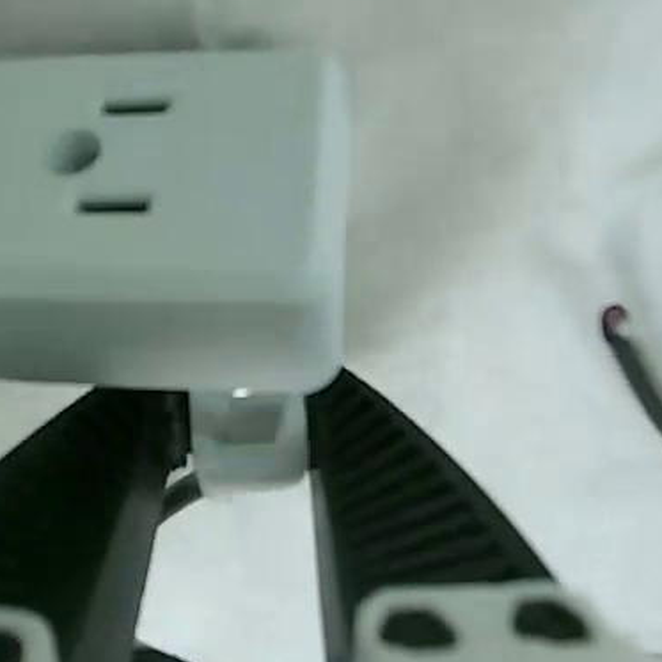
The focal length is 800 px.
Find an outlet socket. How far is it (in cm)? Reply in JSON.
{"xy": [78, 208], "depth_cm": 7.9}
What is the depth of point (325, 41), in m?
0.091
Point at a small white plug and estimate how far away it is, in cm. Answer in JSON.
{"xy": [247, 448], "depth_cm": 12.0}
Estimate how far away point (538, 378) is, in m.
0.128
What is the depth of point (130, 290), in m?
0.075
